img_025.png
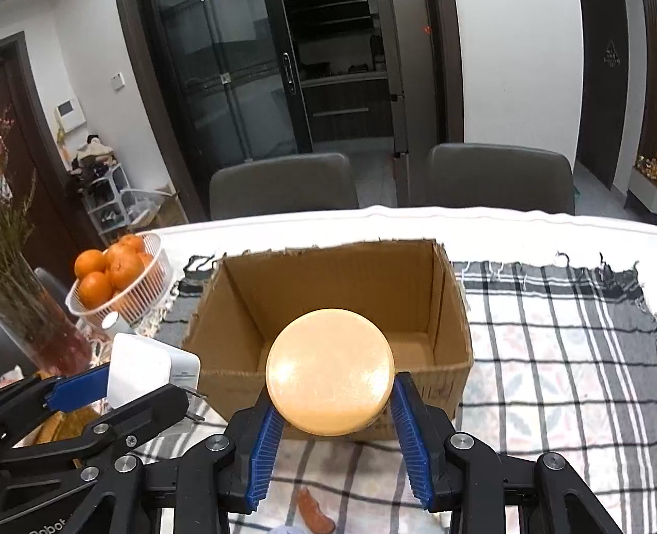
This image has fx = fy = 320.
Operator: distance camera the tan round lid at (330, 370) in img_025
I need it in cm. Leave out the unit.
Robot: 9.0
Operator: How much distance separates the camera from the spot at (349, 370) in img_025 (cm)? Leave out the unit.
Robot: 8.9
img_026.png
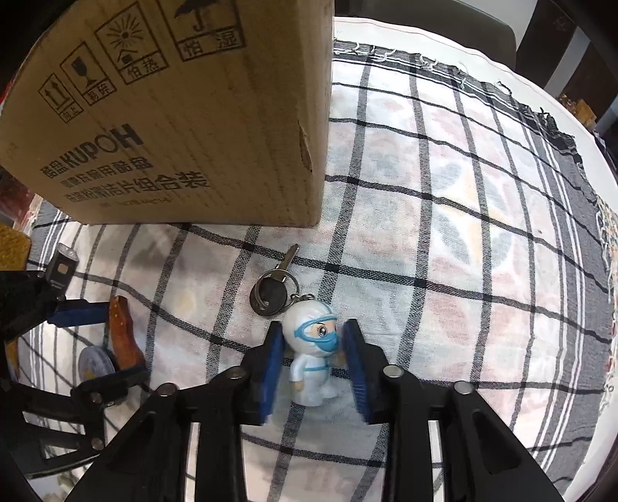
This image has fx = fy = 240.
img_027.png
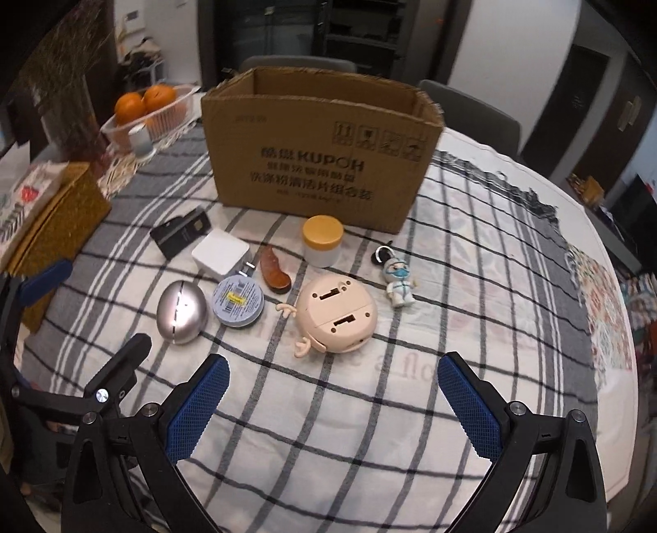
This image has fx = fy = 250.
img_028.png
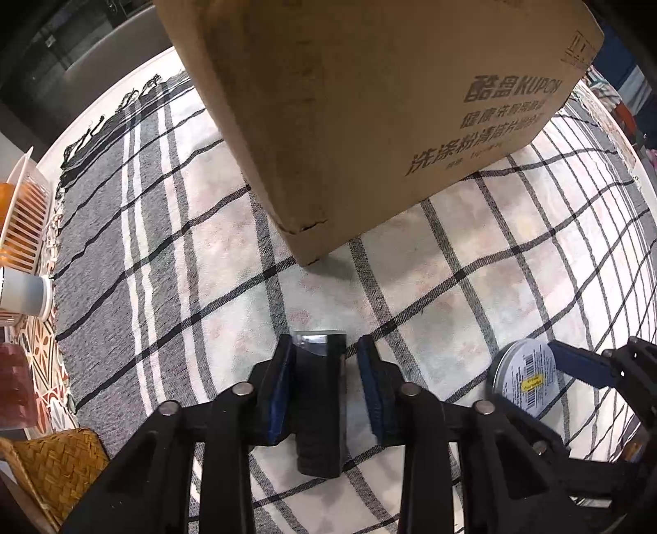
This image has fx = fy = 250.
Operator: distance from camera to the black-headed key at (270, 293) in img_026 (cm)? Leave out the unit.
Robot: 12.7
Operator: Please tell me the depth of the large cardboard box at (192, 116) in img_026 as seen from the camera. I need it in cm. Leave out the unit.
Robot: 5.4
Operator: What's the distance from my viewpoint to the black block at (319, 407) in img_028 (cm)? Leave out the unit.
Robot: 9.5
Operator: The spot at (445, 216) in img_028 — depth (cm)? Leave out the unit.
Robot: 13.9
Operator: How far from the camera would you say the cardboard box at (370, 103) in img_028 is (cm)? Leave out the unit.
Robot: 4.4
